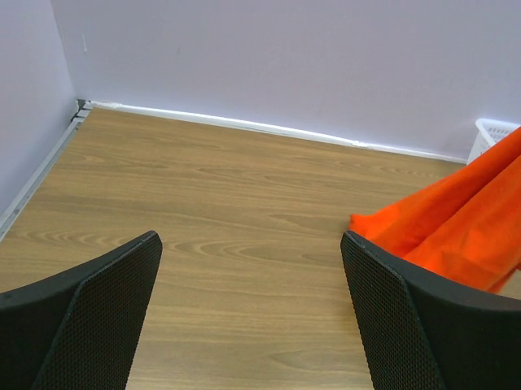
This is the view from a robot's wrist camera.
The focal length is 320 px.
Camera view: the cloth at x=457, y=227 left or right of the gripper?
Looks like right.
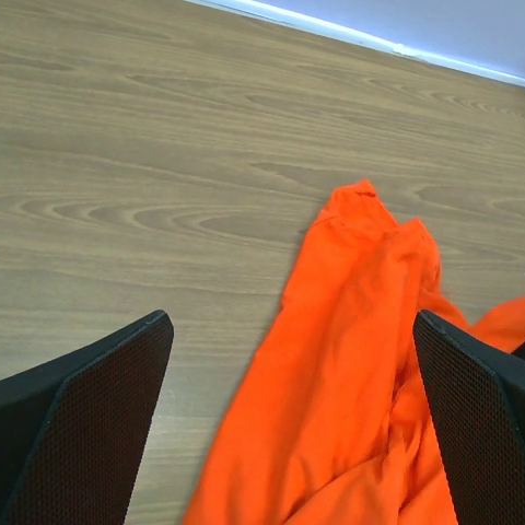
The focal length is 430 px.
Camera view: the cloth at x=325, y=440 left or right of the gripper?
Looks like right.
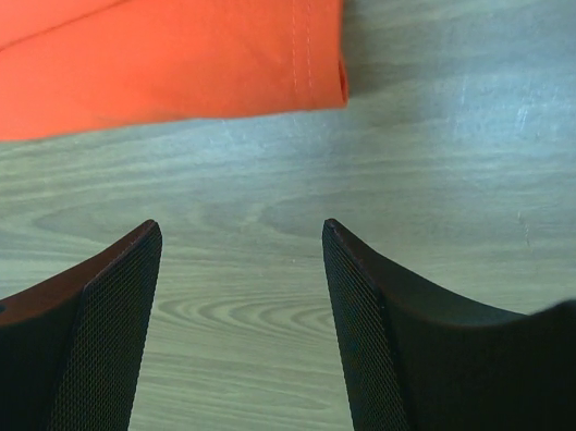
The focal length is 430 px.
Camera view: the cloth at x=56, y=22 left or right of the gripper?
Looks like left.
